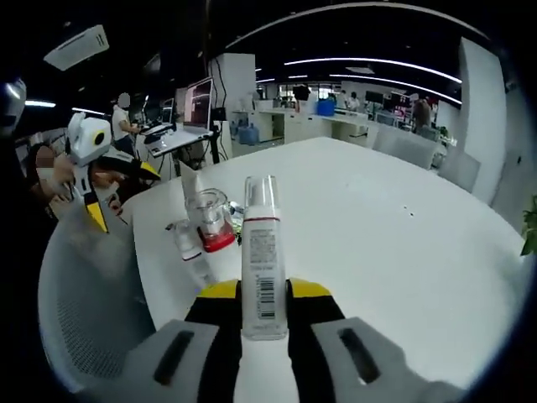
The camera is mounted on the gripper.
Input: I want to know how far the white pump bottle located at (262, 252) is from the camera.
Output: 110 millimetres.
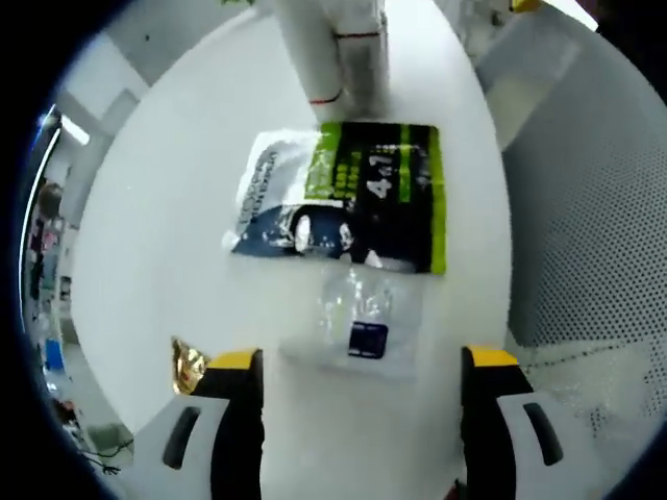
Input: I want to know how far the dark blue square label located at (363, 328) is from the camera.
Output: 128 millimetres.
